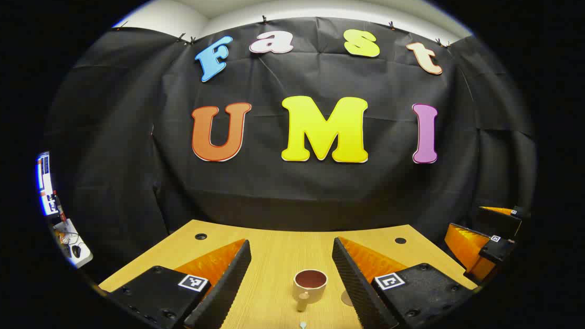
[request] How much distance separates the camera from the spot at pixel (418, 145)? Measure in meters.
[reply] 0.572 m
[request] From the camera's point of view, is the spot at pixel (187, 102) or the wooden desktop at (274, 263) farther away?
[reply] The spot at pixel (187, 102)
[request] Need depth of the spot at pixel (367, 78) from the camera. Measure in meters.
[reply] 0.598 m
